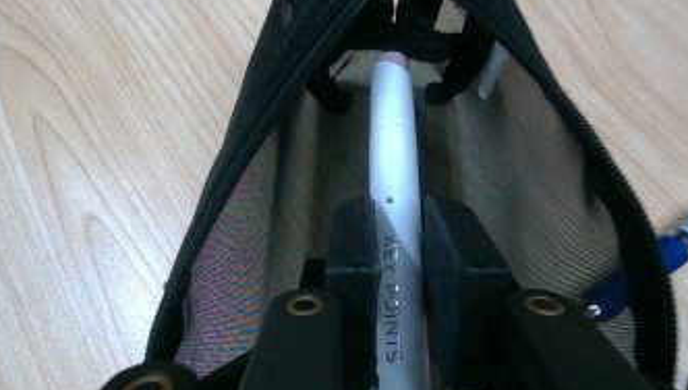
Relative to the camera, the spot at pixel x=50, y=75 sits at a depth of seven inches.
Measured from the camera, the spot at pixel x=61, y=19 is eight inches away.
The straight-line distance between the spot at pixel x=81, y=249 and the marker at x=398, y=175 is five inches.
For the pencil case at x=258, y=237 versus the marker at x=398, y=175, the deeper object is the pencil case.
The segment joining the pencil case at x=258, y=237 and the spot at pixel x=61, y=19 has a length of five inches.
